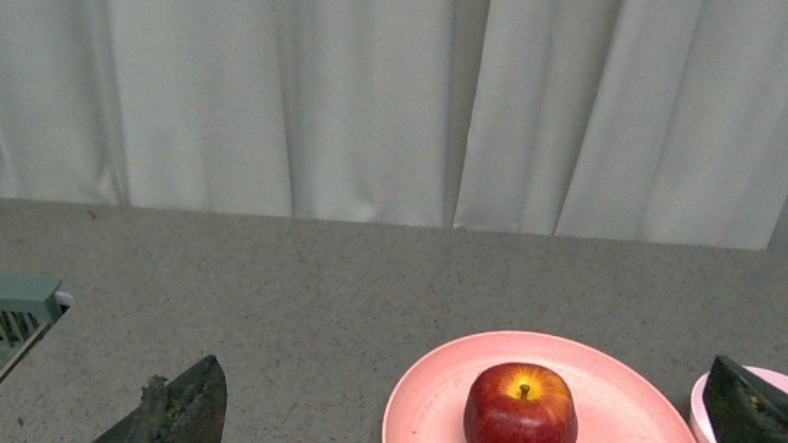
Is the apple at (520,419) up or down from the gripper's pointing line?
Down
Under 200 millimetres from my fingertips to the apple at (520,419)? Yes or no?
No
